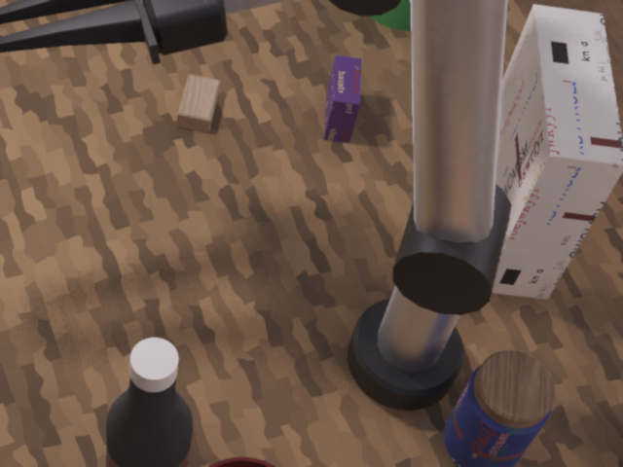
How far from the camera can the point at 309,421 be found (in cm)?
96.8

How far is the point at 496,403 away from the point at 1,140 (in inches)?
20.95

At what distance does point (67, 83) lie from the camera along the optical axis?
3.753ft

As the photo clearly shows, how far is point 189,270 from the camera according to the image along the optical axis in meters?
1.037

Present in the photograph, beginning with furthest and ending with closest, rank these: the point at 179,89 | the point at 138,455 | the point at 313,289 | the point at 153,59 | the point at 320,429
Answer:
the point at 179,89, the point at 313,289, the point at 320,429, the point at 153,59, the point at 138,455

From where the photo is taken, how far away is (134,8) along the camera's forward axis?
836mm

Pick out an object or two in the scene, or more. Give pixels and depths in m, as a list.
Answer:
- box (555, 145): 0.914 m
- jar (499, 411): 0.877 m

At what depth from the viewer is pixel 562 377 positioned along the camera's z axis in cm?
102.9

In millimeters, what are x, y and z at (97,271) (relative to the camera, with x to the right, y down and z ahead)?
(-190, 34, 1023)

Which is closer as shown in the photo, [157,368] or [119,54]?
[157,368]

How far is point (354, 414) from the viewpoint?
97.8cm

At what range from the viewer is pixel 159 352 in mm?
724

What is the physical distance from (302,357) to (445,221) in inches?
9.99

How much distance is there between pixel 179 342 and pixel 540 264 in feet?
1.079

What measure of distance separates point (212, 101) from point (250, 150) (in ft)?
0.200

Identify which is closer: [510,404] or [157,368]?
[157,368]

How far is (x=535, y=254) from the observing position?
40.06 inches

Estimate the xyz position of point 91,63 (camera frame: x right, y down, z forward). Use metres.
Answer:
(-0.223, -0.172, 1.163)
